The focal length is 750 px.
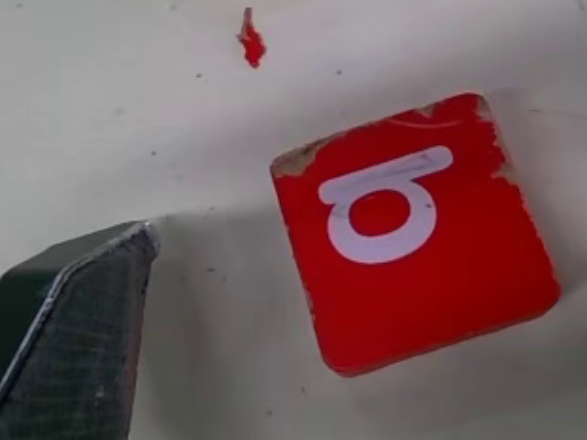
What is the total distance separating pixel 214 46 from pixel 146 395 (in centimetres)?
5.3

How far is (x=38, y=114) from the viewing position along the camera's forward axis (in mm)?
118

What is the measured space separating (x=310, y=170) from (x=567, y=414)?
0.05 meters

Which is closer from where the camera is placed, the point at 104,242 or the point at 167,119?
the point at 104,242

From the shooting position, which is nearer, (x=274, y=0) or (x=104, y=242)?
(x=104, y=242)

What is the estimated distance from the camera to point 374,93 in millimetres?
111

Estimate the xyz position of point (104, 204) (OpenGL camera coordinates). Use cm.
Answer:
(-2.8, 0.2, -11.2)

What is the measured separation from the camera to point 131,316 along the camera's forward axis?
0.09m

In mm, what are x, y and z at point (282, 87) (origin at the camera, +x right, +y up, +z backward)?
(-2, 20, -113)

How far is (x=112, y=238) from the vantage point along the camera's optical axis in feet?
0.29

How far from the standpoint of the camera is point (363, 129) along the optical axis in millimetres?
105

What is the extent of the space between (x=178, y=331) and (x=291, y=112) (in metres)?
0.04

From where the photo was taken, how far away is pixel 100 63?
118 mm

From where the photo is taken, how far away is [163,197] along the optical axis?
110 mm

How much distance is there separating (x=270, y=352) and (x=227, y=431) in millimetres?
12

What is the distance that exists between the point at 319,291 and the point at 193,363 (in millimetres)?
20

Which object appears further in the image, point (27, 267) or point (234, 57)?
point (234, 57)

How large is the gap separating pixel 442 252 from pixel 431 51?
0.03 metres

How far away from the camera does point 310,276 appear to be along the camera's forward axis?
0.323 feet

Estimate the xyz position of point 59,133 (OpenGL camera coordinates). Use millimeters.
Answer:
(-36, 13, -116)

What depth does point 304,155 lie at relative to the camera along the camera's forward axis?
0.10 metres
